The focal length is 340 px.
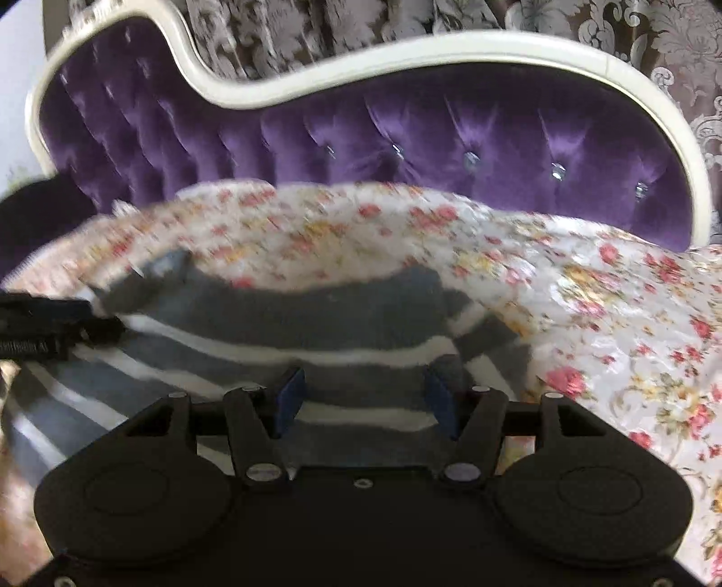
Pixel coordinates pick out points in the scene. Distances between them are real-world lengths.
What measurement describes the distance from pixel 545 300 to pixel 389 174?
0.778 feet

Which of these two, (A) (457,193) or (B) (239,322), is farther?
(A) (457,193)

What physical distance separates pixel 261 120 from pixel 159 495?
0.502 meters

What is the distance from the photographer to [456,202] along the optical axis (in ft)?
1.081

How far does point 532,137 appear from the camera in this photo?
0.282 metres

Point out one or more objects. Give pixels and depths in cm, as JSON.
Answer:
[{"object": "floral bedspread", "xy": [608, 315], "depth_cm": 18.6}]

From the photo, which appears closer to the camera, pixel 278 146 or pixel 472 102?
pixel 472 102

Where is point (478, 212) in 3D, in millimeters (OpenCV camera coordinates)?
(114, -83, 318)

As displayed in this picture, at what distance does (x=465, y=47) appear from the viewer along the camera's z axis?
283 millimetres

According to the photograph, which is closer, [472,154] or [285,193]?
[472,154]

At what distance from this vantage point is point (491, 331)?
7.14 inches

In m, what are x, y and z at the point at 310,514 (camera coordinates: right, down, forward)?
(-0.009, 0.036, 0.047)

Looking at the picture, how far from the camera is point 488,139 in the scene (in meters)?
0.304

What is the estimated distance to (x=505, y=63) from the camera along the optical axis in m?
0.269

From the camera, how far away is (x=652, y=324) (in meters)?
0.171

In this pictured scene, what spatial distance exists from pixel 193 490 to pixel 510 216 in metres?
0.336

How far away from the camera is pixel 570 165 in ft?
0.911

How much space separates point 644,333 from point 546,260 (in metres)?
0.101
